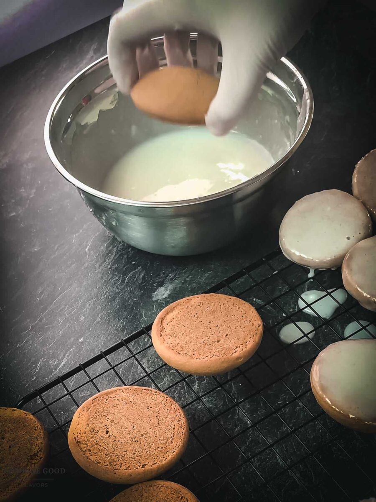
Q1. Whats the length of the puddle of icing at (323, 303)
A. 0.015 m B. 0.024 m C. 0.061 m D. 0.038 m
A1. D

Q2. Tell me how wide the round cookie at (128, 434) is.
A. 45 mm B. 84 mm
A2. B

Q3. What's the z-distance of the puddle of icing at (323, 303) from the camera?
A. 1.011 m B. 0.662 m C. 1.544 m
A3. B

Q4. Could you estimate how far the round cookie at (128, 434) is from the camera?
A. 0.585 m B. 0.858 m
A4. A

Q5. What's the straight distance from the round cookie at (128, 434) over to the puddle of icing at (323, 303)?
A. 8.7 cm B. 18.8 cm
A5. B

